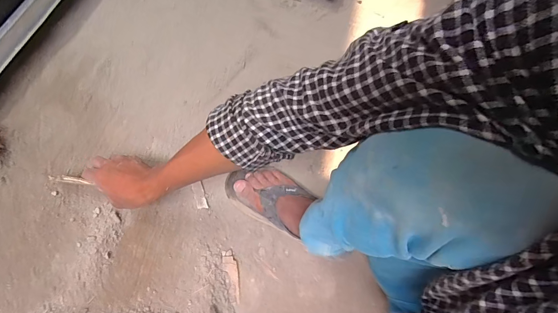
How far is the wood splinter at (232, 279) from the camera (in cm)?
54.4
